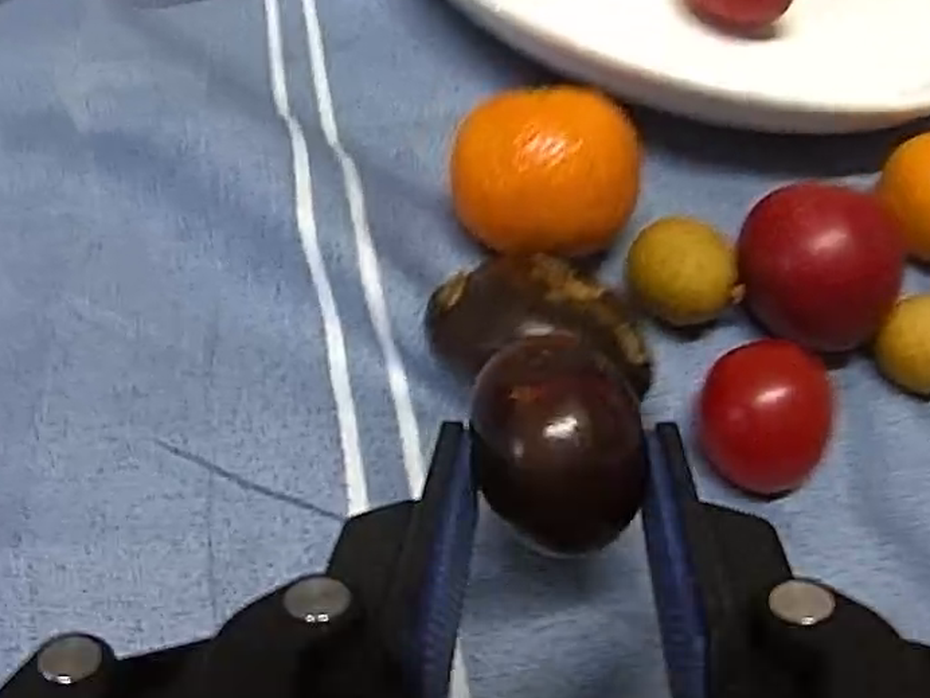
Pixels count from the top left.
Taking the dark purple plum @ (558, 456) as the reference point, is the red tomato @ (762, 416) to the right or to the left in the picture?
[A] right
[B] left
[A] right
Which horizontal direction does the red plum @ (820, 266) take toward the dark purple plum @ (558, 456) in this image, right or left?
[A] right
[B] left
[B] left
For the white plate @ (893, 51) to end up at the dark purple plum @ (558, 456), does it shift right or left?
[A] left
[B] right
[A] left
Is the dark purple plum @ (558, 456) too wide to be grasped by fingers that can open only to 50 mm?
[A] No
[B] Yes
[A] No
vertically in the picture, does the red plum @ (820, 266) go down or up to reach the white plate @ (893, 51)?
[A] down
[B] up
[B] up
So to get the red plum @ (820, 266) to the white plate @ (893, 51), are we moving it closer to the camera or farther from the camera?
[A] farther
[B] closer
[A] farther
